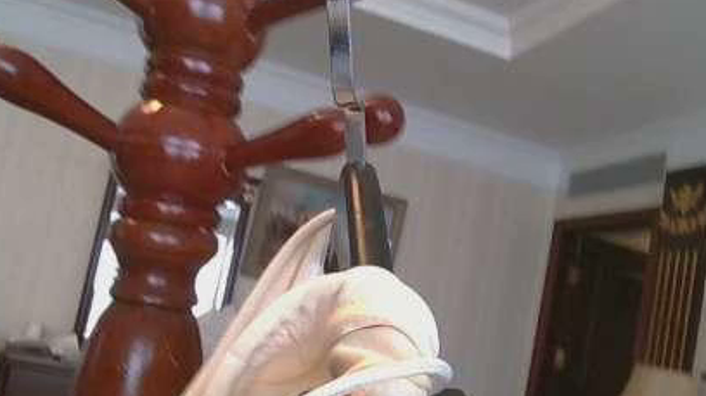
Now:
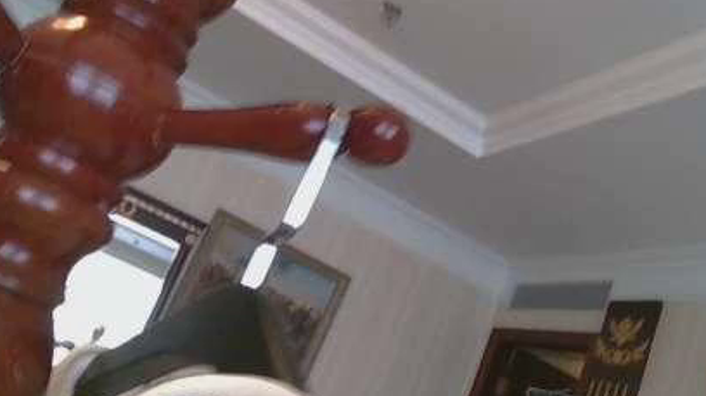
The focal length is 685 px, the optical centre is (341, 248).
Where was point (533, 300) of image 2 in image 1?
[590, 184]
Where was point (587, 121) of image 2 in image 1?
[610, 2]
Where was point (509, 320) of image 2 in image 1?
[569, 210]
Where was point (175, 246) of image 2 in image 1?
[237, 207]
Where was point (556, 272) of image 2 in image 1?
[608, 154]
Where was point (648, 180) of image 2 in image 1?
[683, 46]
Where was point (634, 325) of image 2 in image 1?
[694, 191]
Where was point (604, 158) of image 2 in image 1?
[634, 33]
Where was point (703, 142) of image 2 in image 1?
out of view
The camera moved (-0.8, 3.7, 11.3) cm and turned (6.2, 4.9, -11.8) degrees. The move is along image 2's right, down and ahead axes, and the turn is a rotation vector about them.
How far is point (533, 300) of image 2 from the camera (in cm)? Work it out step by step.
Same point in image 1: (590, 184)
Lens distortion: small
With the camera's turn undone = (590, 184) rotated by (-6.2, -4.9, 11.8) degrees = (526, 303)
Shift in x = 526 - 533 = -7 px, too small to triangulate
Depth by eye ≈ 377.8 cm
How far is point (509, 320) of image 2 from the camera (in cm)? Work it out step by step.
Same point in image 1: (569, 210)
Lens distortion: small
With the camera's turn undone = (569, 210) rotated by (-6.2, -4.9, 11.8) degrees = (502, 324)
Shift in x = 502 - 509 = -7 px, too small to triangulate
Depth by eye ≈ 389.6 cm
